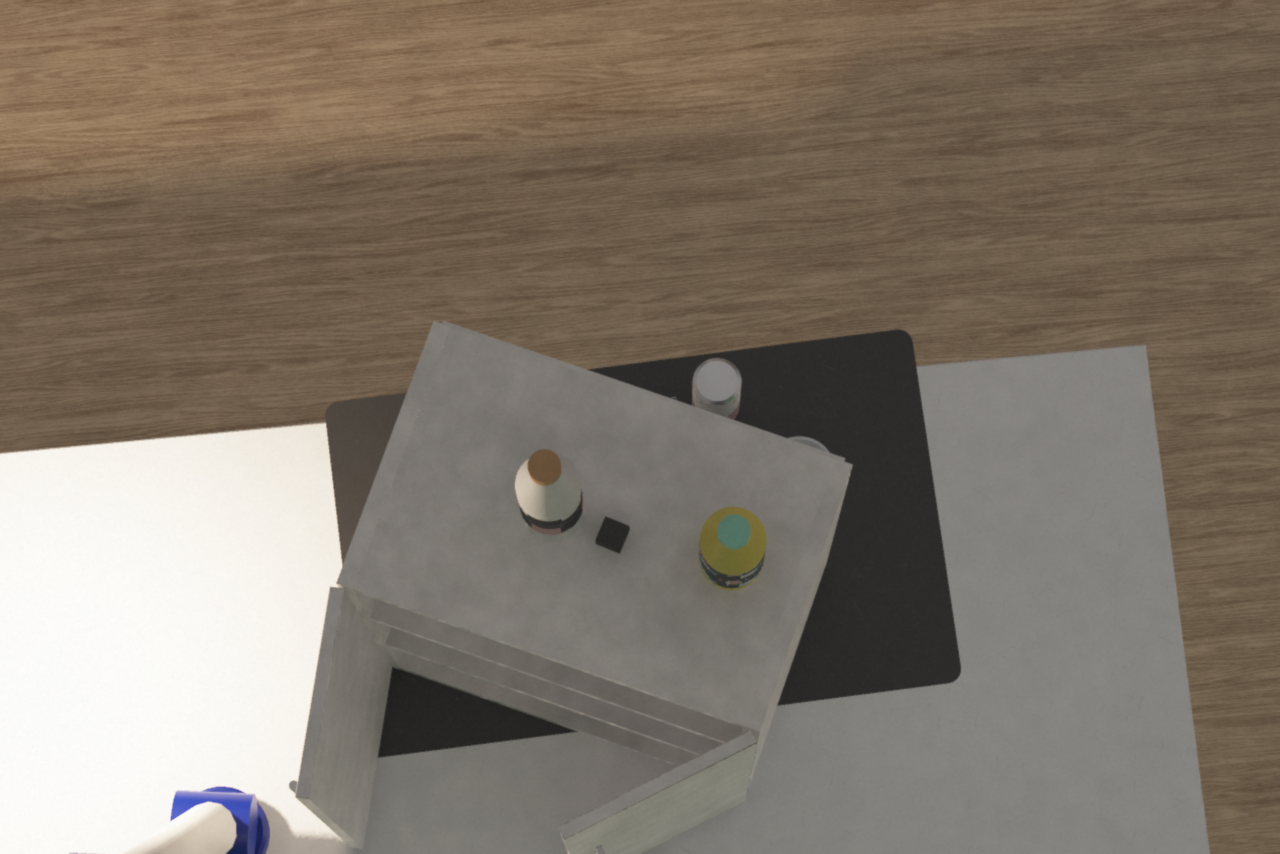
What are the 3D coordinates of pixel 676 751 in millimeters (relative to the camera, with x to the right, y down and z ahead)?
(40, 357, 3897)

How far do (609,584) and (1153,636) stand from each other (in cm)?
83.6

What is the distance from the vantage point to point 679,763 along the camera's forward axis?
3.895m

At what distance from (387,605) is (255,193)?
1.259 meters

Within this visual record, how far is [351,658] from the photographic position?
3.510 meters

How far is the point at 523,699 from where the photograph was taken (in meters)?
3.910

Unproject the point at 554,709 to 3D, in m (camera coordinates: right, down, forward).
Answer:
(-0.094, 0.311, 3.907)

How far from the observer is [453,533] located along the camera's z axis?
3368 millimetres

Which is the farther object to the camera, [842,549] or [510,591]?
[842,549]

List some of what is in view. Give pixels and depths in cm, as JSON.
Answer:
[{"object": "bottle", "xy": [732, 548], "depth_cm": 321.1}]

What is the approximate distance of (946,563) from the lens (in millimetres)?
3953

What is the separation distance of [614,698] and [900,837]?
0.514 metres

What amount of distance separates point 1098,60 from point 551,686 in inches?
56.19

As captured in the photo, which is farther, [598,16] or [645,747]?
[598,16]

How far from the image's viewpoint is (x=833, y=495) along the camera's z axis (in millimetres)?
3371

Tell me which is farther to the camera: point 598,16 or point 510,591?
point 598,16

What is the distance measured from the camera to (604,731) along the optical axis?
12.802 feet

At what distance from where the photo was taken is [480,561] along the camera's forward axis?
3.363 meters
